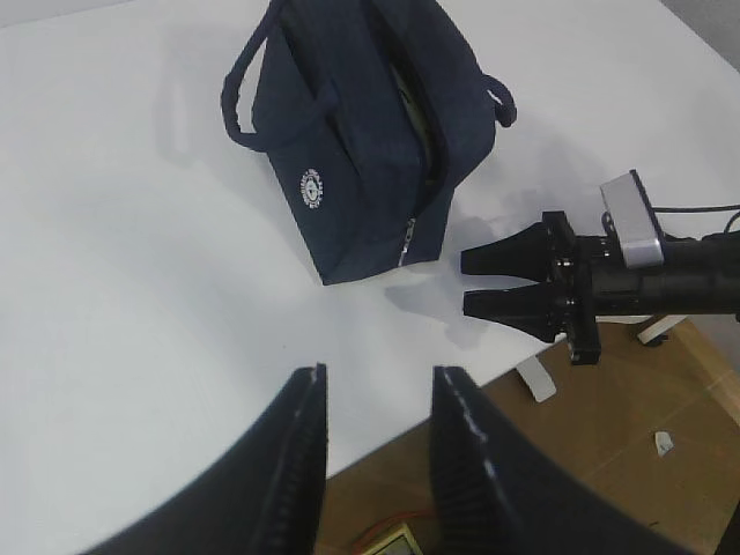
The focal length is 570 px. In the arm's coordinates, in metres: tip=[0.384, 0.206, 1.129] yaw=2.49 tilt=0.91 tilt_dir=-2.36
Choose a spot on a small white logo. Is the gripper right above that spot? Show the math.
Small white logo: pixel (312, 187)
Spot straight below the gripper: (287, 549)
Offset right in the image ~ -0.007 m, after correcting for the viewing angle (in raw pixels, the point is right of the landing spot)
Offset up in the image ~ 0.269 m
Image right, in the arm's axes = (cos(yaw), sin(yaw)) = (cos(2.49), sin(2.49)) = (-0.795, 0.606)
Image up, in the arm's axes = (-sin(yaw), cos(yaw)) = (-0.606, -0.795)
Move = offset right * image right + offset up * image up = -0.007 * (-0.795, 0.606) + 0.269 * (-0.606, -0.795) = (-0.157, -0.218) m
New position = tip + move = (0.384, 0.206) + (-0.157, -0.218) = (0.227, -0.012) m
Length of the move = sqrt((-0.157)**2 + (-0.218)**2) = 0.269 m
Lined up (within 0.02 m)? 0.269 >= 0.02, so no
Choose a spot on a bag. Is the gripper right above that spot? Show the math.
Bag: pixel (376, 110)
Spot straight below the gripper: (287, 549)
Offset right in the image ~ 0.026 m
Offset up in the image ~ 0.253 m
Image right, in the arm's axes = (cos(yaw), sin(yaw)) = (cos(2.49), sin(2.49)) = (-0.795, 0.606)
Image up, in the arm's axes = (-sin(yaw), cos(yaw)) = (-0.606, -0.795)
Move = offset right * image right + offset up * image up = 0.026 * (-0.795, 0.606) + 0.253 * (-0.606, -0.795) = (-0.174, -0.185) m
New position = tip + move = (0.384, 0.206) + (-0.174, -0.185) = (0.210, 0.021) m
Length of the move = sqrt((-0.174)**2 + (-0.185)**2) = 0.254 m
Lined up (within 0.02 m)? 0.254 >= 0.02, so no
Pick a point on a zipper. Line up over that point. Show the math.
Zipper: pixel (412, 222)
Spot straight below the gripper: (287, 549)
Offset right in the image ~ 0.070 m
Offset up in the image ~ 0.220 m
Image right, in the arm's axes = (cos(yaw), sin(yaw)) = (cos(2.49), sin(2.49)) = (-0.795, 0.606)
Image up, in the arm's axes = (-sin(yaw), cos(yaw)) = (-0.606, -0.795)
Move = offset right * image right + offset up * image up = 0.070 * (-0.795, 0.606) + 0.220 * (-0.606, -0.795) = (-0.189, -0.132) m
New position = tip + move = (0.384, 0.206) + (-0.189, -0.132) = (0.195, 0.074) m
Length of the move = sqrt((-0.189)**2 + (-0.132)**2) = 0.231 m
Lined up before moving (within 0.02 m)? 0.231 >= 0.02, so no
